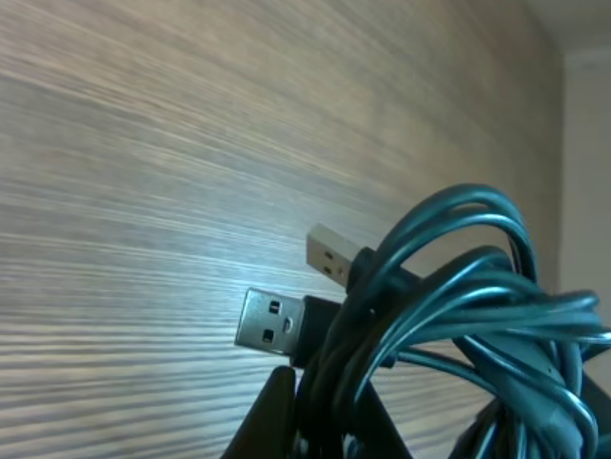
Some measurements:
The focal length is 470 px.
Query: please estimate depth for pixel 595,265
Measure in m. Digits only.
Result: 0.80
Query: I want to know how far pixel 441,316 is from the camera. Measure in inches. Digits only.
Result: 4
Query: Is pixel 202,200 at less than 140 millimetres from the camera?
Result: no
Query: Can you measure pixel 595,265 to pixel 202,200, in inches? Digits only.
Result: 30
